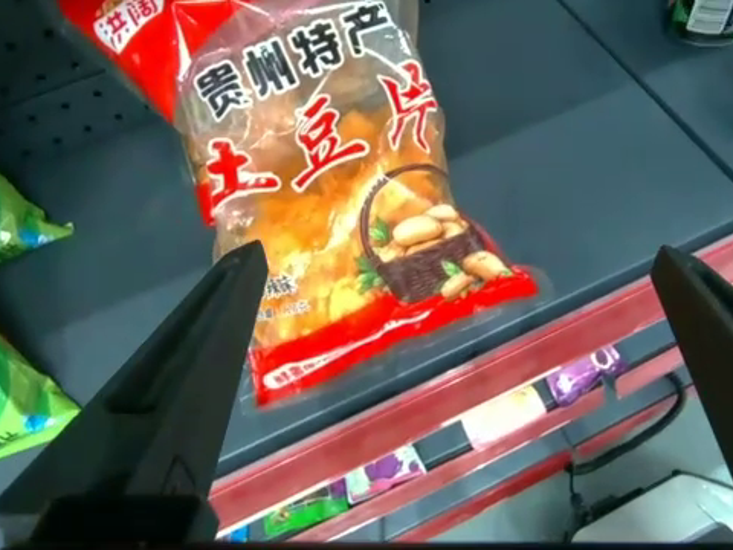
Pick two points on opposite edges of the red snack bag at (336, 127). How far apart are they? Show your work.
Actual size ≈ 14.9 cm
Opposite edges: (197, 196), (428, 83)
Size in pixels = √((428 − 197)² + (196 − 83)²) = 257 px
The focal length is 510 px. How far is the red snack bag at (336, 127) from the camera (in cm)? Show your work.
Distance from the camera = focal length × actual size / size in pixels = 510 × 14.9 / 257 = 29.6 cm
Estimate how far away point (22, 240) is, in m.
0.360
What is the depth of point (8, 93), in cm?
36.3
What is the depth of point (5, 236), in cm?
35.2
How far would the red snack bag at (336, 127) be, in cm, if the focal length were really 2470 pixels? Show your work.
Distance from the camera = focal length × actual size / size in pixels = 2470 × 14.9 / 257 = 143.2 cm
